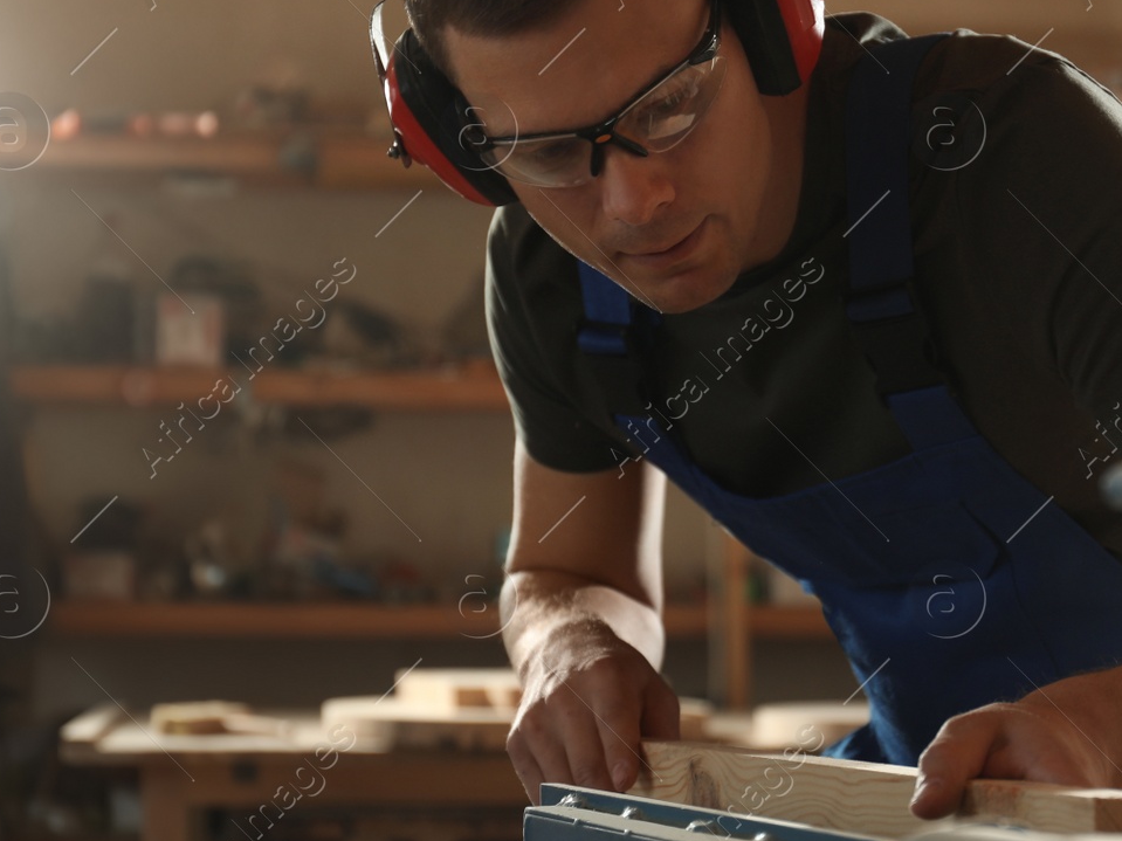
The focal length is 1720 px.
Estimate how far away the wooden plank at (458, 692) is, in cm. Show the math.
Endpoints: (394, 691), (521, 693)
True span: about 23.4 cm
Span in the image = sqrt((521 - 394)^2 + (693 - 691)^2) = 127 px
Depth = focal length * true span / span in the image = 1720 * 23.4 / 127 = 316.9 cm
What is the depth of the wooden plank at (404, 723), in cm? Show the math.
Endpoints: (321, 722), (510, 725)
True span: about 33.7 cm
Span in the image = sqrt((510 - 321)^2 + (725 - 722)^2) = 189 px
Depth = focal length * true span / span in the image = 1720 * 33.7 / 189 = 306.7 cm
